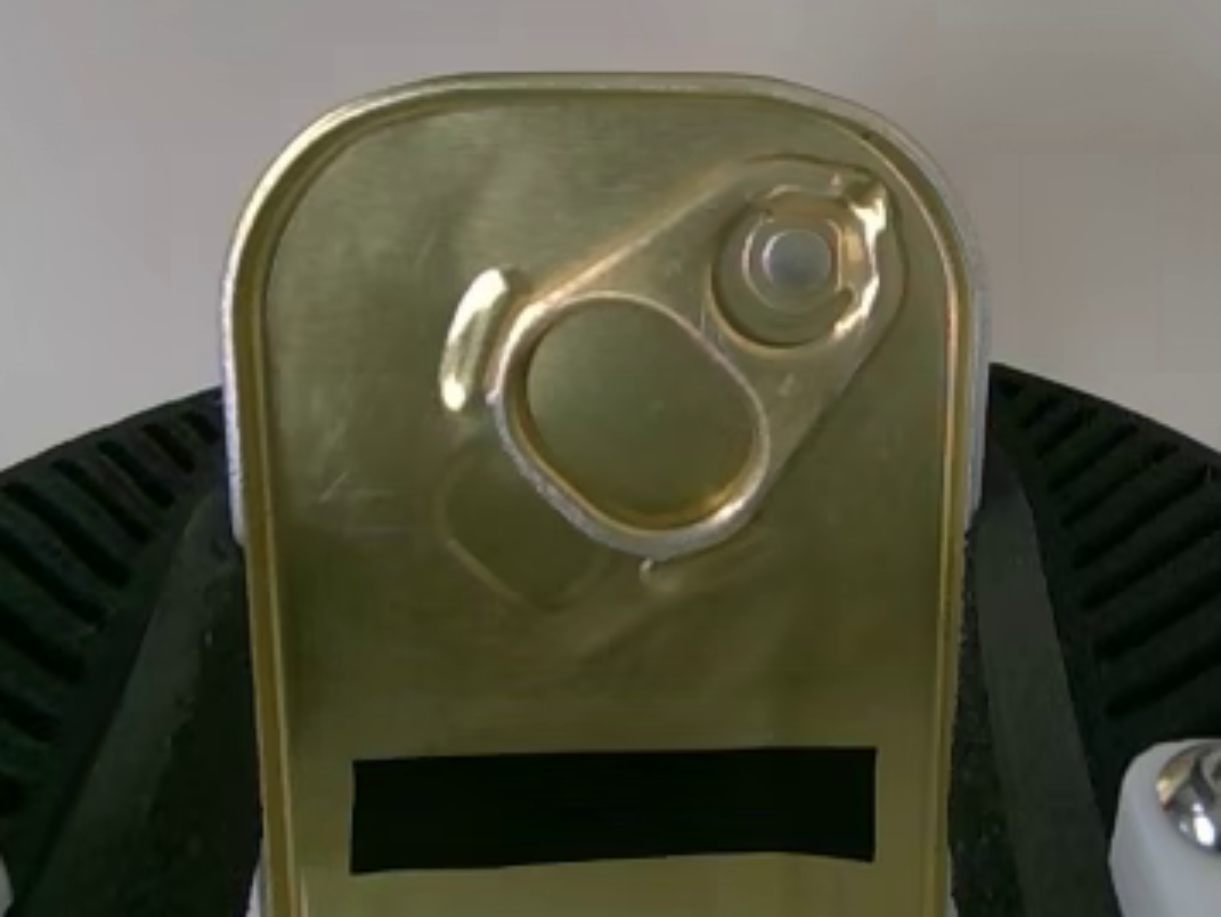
est. length of the black strip	3.8 cm
lens-to-black strip distance	9.9 cm
